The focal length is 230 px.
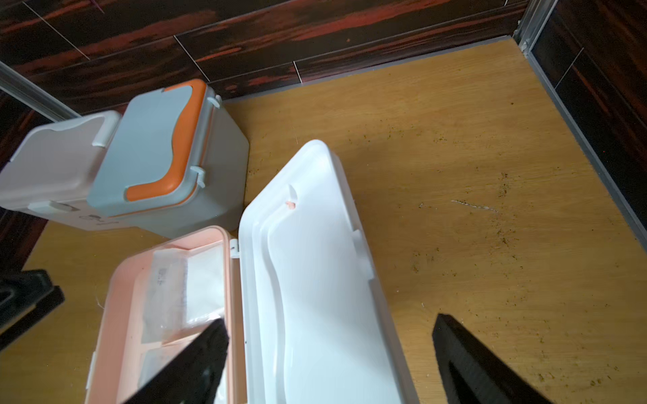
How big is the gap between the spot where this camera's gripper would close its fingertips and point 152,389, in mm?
59

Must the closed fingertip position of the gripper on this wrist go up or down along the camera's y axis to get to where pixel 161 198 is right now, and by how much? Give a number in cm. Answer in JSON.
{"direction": "up", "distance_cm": 5.3}

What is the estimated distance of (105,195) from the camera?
31.0 centimetres

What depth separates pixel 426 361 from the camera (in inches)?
11.08

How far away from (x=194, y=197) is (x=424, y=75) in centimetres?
49.8

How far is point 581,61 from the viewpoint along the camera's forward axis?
1.271 ft

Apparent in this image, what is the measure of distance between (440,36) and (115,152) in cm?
65.2

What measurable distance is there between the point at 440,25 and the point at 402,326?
0.552 meters

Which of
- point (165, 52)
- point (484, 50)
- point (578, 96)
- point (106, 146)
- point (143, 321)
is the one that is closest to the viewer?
point (143, 321)

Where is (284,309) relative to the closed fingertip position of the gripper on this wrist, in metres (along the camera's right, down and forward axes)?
(-0.045, 0.053, 0.135)

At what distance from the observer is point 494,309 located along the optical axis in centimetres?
28.8

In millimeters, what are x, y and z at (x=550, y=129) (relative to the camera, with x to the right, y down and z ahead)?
(370, -110, 375)

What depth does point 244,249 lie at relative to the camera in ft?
0.868

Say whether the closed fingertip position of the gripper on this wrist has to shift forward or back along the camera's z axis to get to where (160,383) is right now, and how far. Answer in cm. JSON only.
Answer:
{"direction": "back", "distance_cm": 2.9}

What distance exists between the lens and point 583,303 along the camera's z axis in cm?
27.2

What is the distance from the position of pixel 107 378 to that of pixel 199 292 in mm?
116

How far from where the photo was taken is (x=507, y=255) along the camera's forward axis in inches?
12.22

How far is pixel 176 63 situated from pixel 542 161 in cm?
76.5

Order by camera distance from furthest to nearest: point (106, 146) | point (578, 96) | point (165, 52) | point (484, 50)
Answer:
point (165, 52) → point (484, 50) → point (578, 96) → point (106, 146)

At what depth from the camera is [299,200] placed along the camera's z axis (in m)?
0.232

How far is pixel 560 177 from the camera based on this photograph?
0.339m

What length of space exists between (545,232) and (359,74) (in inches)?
17.68

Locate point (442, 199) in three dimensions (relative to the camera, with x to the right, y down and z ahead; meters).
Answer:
(0.184, -0.001, 0.363)

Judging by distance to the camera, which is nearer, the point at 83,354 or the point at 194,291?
the point at 194,291

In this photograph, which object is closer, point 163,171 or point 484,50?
point 163,171

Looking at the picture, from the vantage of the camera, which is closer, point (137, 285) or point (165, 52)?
point (137, 285)

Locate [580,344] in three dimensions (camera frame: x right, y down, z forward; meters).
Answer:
(0.289, 0.154, 0.257)
